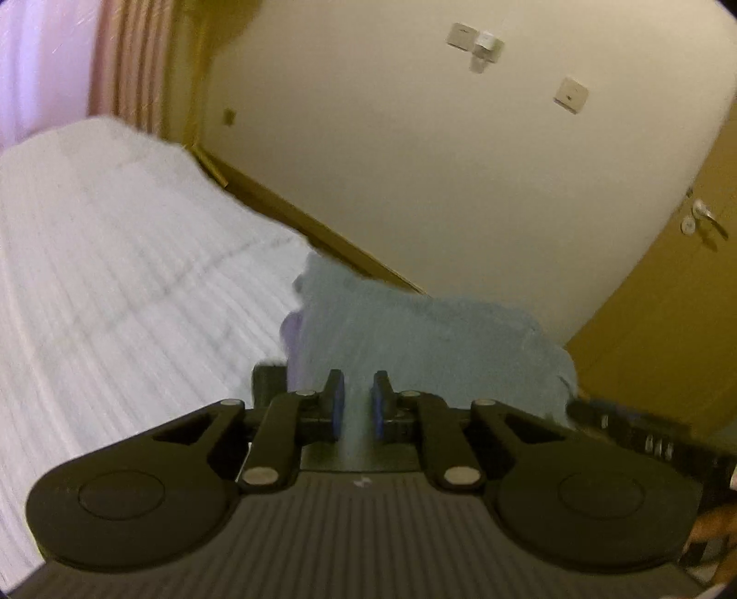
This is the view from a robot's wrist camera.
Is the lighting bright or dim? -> Fairly dim
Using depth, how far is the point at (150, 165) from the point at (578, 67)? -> 120.0 cm
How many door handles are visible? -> One
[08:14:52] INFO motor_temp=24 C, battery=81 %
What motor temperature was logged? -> 24 C
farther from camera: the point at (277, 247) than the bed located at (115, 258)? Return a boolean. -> true
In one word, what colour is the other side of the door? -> Unknown
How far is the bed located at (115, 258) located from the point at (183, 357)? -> 20.5 cm
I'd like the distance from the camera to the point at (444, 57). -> 91.6 cm
